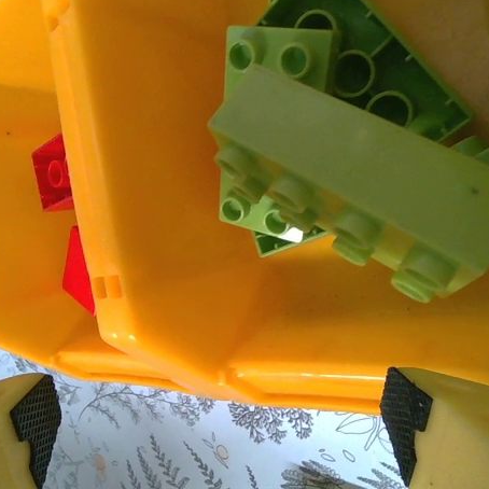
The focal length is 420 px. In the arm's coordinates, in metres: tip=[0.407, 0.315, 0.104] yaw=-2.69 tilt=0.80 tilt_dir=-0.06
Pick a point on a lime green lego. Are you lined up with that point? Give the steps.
Lime green lego: pixel (409, 204)
Where the gripper would land, going straight down: (357, 316)
Error right in the picture ~ 0.034 m
Error up in the picture ~ 0.041 m
Picture right, in the arm's axes = (cos(yaw), sin(yaw)) = (cos(-2.69), sin(-2.69)) = (-0.900, -0.436)
Picture up, in the arm's axes = (-sin(yaw), cos(yaw)) = (0.436, -0.900)
Move = error right * picture right + error up * picture up = 0.034 * (-0.900, -0.436) + 0.041 * (0.436, -0.900) = (-0.013, -0.052) m
New position = tip + move = (0.407, 0.315) + (-0.013, -0.052) = (0.394, 0.263) m
Distance to move = sqrt((-0.013)**2 + (-0.052)**2) = 0.054 m
Lined up (within 0.02 m)? 0.054 >= 0.02, so no
